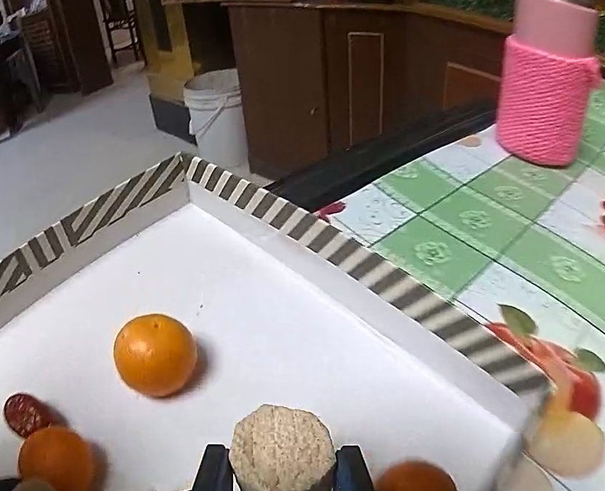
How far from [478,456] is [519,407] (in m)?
0.025

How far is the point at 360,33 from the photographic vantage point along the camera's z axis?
1249 mm

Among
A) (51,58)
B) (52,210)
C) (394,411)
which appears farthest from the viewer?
(51,58)

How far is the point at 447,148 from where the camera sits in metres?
0.358

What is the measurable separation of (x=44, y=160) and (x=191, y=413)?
8.597 ft

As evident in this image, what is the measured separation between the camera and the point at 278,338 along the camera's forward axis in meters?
0.199

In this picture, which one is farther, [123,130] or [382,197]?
[123,130]

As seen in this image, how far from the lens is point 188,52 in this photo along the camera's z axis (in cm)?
185.6

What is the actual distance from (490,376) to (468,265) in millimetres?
97

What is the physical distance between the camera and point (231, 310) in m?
0.211

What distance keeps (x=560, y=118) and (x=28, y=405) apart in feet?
1.310

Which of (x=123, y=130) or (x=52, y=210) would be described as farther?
(x=123, y=130)

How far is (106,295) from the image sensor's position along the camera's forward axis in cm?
21.8

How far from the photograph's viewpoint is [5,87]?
2691 mm

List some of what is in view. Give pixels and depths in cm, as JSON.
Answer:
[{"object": "beige cut chunk", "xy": [283, 462], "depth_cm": 10.4}]

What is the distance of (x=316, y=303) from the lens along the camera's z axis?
0.213 meters

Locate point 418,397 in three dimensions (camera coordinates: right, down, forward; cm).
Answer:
(4.9, 6.2, 17.5)

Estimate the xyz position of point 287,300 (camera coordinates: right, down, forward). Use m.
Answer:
(-0.007, 0.026, 0.216)
